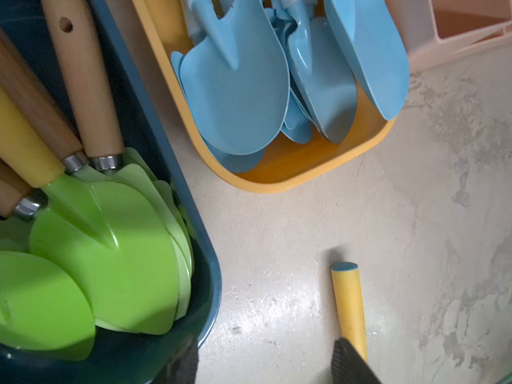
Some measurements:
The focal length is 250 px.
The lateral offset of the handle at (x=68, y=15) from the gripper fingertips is 10.5 cm to the left.
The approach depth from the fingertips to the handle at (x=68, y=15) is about 9.8 cm.
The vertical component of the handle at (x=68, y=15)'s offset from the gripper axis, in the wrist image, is 11.2 cm up.
